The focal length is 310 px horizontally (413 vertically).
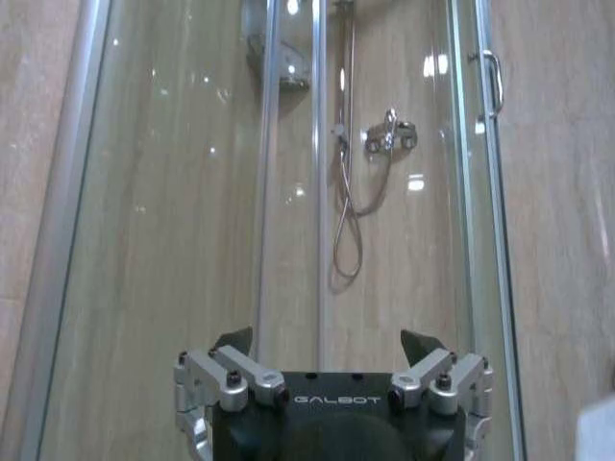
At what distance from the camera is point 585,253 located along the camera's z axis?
0.958 metres

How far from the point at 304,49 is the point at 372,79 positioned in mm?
502

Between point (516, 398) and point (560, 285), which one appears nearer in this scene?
point (516, 398)

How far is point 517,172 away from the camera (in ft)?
3.084

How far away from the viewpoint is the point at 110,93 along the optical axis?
1.772 feet

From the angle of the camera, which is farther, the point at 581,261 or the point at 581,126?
the point at 581,261

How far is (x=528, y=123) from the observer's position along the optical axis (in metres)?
0.853

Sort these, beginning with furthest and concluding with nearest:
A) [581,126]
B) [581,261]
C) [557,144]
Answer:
[581,261] > [557,144] > [581,126]

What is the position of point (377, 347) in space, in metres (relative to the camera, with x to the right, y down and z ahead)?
(0.203, 0.269, 0.985)

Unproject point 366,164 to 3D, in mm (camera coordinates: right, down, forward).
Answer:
(195, -189, 1131)

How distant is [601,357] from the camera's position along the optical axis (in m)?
0.925

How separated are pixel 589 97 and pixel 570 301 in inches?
17.65

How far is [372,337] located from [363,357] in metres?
0.058

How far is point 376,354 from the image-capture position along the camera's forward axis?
99.5 centimetres

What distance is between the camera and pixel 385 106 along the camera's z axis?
1.001 metres

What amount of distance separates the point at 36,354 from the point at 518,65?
3.798 ft

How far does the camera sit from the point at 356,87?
1020 mm

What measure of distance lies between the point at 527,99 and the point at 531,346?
20.80 inches

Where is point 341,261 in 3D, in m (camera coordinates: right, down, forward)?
(0.108, 0.078, 1.180)

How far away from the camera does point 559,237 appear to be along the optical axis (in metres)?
0.947

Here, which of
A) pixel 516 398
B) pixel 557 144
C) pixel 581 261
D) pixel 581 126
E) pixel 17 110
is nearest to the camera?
pixel 17 110

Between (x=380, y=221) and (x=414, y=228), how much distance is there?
125mm

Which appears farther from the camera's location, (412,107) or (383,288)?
(383,288)
